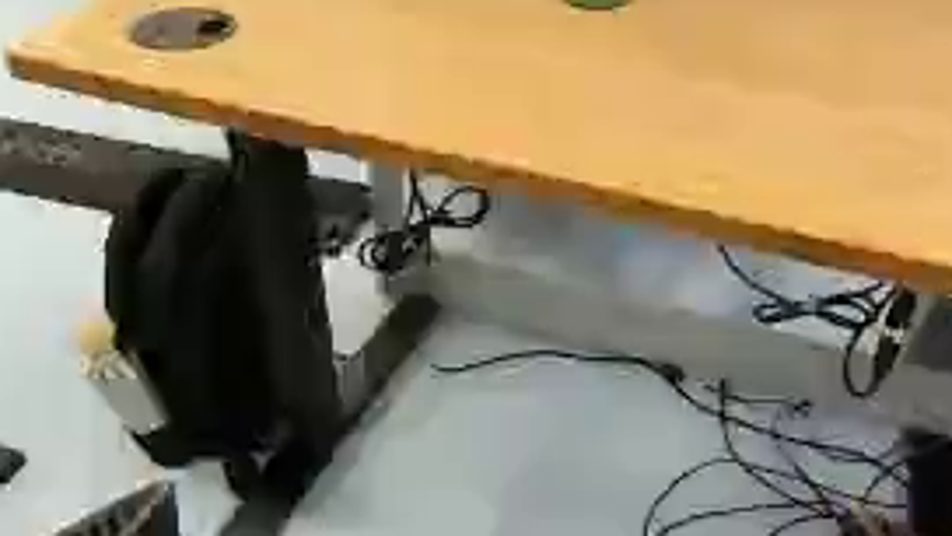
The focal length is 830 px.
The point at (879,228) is 0 cm above the table.
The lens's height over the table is 30 cm.
